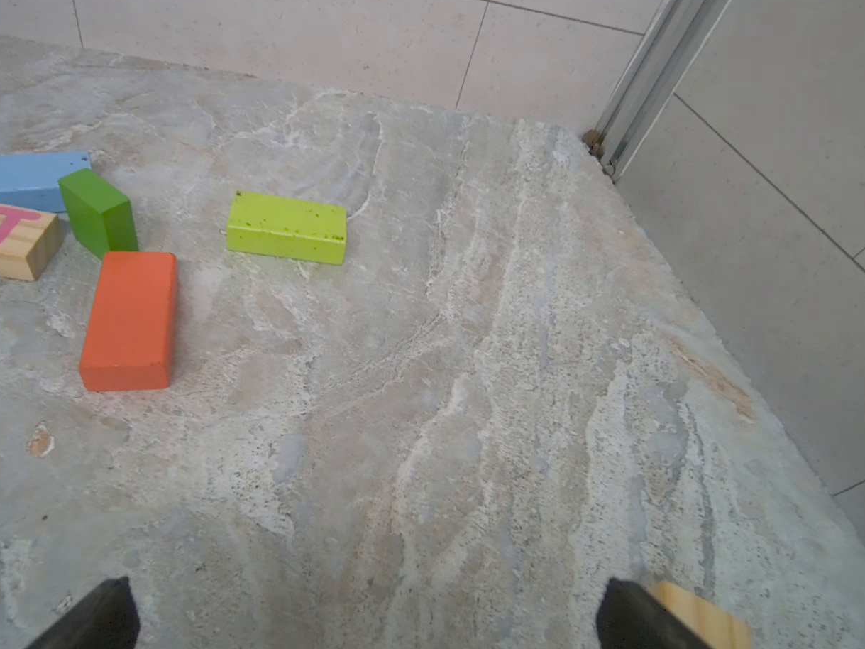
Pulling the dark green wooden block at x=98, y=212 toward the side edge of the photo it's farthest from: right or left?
Right
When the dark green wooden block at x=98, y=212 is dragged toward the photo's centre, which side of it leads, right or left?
Right
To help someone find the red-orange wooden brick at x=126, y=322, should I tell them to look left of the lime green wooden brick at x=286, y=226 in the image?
Yes
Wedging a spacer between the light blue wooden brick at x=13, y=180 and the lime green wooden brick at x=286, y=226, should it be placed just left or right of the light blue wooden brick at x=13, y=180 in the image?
Right
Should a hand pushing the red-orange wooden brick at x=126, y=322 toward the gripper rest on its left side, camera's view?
Yes
